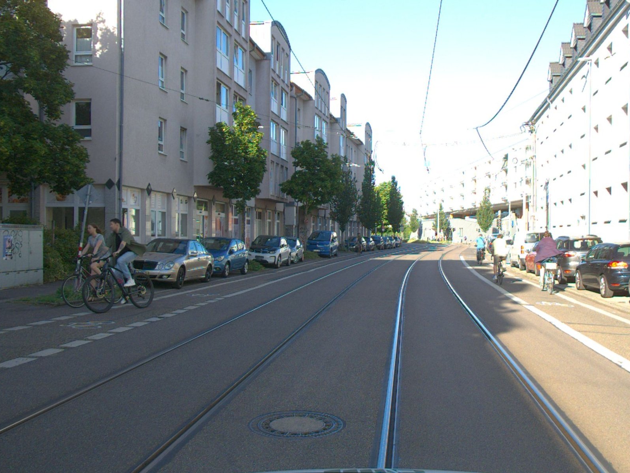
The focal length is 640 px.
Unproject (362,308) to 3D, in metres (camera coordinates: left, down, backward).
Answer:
(-1.02, 1.45, -13.52)

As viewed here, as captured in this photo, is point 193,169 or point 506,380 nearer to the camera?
point 506,380

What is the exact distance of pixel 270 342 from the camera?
9.21 m

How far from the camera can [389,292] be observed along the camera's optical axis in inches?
684

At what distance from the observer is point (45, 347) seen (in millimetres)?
8780

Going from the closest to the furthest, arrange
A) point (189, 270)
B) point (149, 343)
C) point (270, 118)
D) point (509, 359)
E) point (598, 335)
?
1. point (509, 359)
2. point (149, 343)
3. point (598, 335)
4. point (189, 270)
5. point (270, 118)

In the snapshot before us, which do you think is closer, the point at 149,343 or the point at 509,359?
the point at 509,359

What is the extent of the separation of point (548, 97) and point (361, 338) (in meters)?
39.1

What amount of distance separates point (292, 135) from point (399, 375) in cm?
4688

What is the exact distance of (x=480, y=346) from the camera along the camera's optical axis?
886 centimetres

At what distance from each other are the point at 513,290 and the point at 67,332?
42.6ft

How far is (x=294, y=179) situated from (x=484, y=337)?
35126 millimetres

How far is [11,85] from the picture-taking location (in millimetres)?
21090

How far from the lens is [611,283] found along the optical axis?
1689 centimetres

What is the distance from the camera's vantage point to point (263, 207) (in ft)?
148

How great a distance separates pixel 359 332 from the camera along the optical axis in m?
10.2

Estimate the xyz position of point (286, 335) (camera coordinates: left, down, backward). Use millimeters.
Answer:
(438, 1467, -9960)

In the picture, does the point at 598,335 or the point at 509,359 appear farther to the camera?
the point at 598,335

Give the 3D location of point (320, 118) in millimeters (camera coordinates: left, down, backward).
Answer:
(-506, -10229, -58057)

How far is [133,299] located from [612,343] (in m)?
9.39

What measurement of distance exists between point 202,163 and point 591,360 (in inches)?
1027

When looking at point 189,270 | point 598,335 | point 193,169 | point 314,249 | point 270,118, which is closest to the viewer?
point 598,335

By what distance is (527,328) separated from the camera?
10.7 meters
